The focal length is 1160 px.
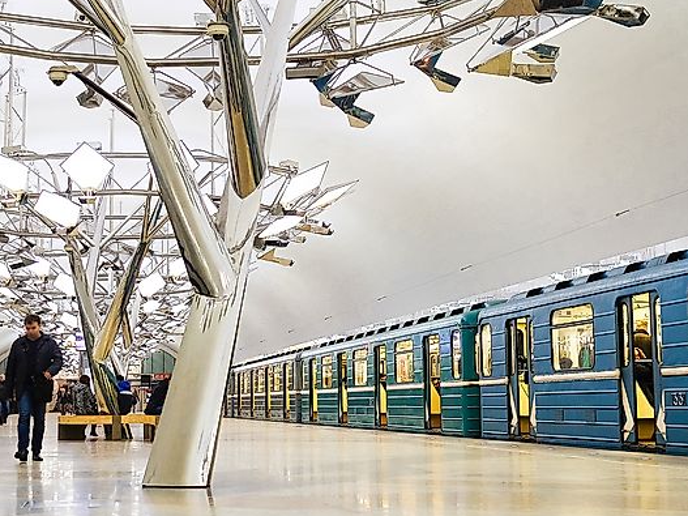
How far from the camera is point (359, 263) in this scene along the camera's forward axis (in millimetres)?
34131

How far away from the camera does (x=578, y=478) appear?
10.5m

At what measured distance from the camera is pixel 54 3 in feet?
53.4

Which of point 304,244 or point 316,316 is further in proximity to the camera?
point 316,316

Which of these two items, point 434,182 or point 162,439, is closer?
point 162,439

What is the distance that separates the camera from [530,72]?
1020 cm

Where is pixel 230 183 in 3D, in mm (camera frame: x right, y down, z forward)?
(-999, -655, 10176)

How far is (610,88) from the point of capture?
55.2 feet

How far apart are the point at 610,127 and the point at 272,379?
90.0 ft

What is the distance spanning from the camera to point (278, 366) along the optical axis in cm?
4230

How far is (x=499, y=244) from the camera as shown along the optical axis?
83.7 feet

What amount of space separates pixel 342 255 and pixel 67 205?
1663 cm

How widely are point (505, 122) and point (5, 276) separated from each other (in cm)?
2007

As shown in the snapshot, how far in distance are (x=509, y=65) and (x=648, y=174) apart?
9549 mm

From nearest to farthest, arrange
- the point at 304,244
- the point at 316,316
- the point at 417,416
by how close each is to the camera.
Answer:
the point at 417,416 < the point at 304,244 < the point at 316,316

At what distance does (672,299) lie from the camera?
13.7 m

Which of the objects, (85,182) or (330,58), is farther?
(85,182)

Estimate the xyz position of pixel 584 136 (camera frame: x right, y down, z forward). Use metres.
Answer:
(3.84, -1.95, 18.65)

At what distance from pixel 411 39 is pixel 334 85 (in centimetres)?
141

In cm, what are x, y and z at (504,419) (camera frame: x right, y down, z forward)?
(269, 271, 1962)

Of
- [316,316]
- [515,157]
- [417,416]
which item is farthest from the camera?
[316,316]

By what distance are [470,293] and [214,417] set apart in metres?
18.9

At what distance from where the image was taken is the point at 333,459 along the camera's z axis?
1424cm
